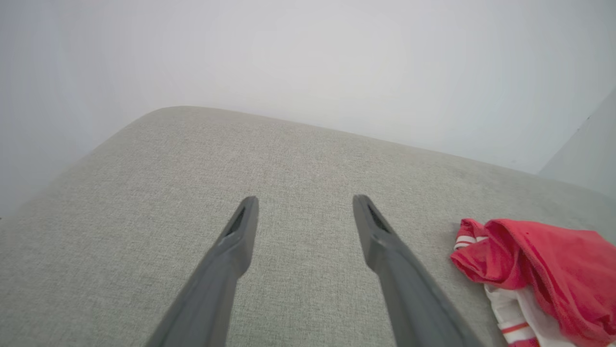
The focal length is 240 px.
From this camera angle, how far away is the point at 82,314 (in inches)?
6.29

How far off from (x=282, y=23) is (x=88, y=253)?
50.2 cm

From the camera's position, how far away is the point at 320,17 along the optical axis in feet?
1.598

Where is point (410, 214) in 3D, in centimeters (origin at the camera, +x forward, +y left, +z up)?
(28.4, -12.5, -5.9)

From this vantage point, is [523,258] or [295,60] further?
[295,60]

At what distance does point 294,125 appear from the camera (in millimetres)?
451

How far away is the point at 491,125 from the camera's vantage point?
0.612m

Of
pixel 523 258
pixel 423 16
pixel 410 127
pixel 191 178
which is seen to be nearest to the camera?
pixel 523 258

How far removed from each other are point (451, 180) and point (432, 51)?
32.1cm

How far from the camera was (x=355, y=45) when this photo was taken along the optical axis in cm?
51.8

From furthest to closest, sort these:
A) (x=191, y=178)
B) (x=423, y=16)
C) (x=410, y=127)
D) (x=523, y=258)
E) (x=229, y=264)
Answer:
(x=410, y=127), (x=423, y=16), (x=191, y=178), (x=523, y=258), (x=229, y=264)

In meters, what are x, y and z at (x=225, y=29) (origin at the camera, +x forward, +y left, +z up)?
(0.508, 0.175, 0.294)

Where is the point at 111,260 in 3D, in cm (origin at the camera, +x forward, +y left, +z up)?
(19.3, 16.4, -8.1)

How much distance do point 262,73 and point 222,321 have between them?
0.567 meters

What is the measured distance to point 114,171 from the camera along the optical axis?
0.283 m

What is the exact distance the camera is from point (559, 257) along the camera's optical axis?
18.7 cm

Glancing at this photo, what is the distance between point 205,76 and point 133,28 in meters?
0.181

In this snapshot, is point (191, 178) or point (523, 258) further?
point (191, 178)

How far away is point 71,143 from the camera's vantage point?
0.652 metres

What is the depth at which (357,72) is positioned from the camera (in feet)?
1.804

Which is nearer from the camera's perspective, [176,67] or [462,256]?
[462,256]

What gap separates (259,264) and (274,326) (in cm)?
5.1

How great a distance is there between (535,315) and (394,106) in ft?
1.619
